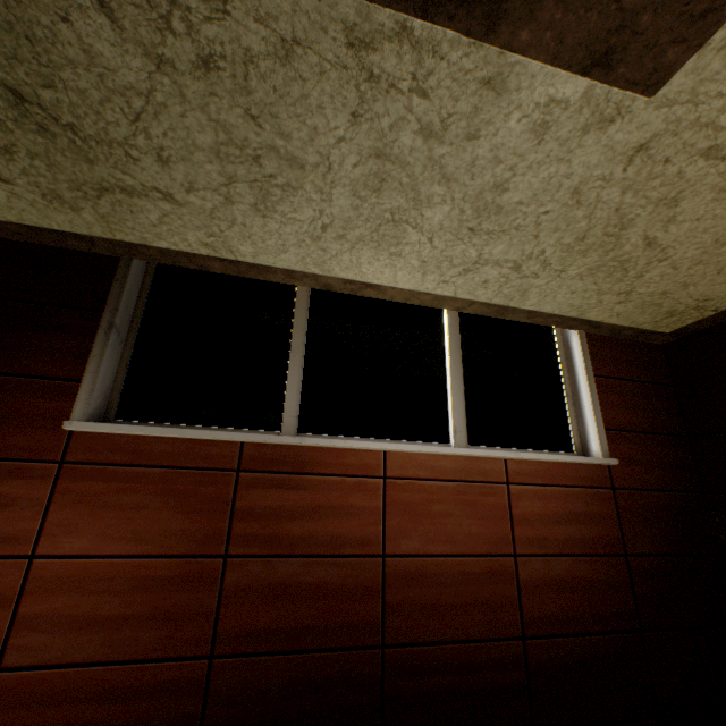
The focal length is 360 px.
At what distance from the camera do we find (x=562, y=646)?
252 centimetres

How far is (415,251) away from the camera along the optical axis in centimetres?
248

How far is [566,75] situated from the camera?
1.44 meters

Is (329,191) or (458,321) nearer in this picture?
(329,191)

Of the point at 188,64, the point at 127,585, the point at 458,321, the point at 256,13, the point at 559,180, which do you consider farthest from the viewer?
the point at 458,321

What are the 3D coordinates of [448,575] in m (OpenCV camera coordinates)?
(0.59, 1.46, 2.49)

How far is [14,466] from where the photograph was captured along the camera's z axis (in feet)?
6.86

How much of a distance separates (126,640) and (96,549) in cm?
51

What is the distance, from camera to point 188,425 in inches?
99.9

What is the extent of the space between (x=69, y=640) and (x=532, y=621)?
281 cm

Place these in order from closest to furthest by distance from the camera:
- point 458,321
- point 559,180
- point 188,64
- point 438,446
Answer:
point 188,64
point 559,180
point 438,446
point 458,321

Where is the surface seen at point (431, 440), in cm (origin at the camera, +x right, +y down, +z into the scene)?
(56, 64, 297)

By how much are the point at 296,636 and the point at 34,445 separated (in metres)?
1.92

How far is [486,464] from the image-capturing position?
111 inches

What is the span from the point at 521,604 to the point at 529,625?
0.45 feet

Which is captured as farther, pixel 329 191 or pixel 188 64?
pixel 329 191

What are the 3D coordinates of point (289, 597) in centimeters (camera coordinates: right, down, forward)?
(-45, 143, 221)

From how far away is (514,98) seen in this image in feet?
5.01

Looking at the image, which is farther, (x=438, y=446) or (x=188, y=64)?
(x=438, y=446)

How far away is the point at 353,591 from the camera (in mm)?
2309

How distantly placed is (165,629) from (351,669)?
3.60 ft

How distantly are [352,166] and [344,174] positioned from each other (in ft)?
0.22

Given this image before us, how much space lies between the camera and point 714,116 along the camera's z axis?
157 cm
